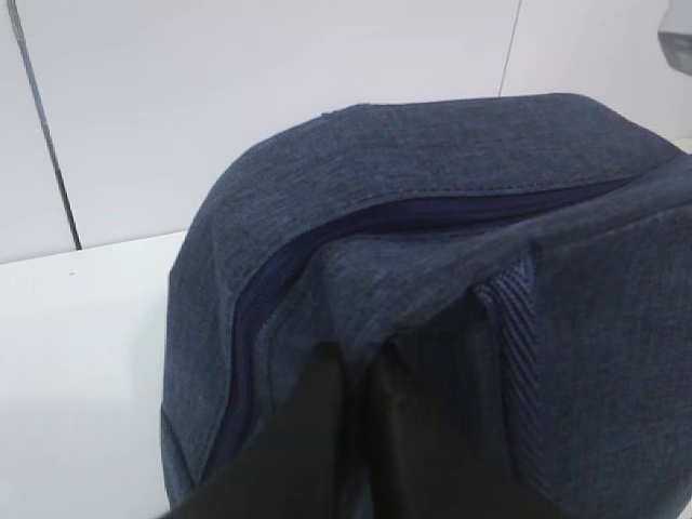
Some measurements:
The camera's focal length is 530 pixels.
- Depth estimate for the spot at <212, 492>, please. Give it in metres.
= 0.066
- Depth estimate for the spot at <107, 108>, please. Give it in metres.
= 0.369
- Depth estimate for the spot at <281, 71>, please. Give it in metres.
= 0.402
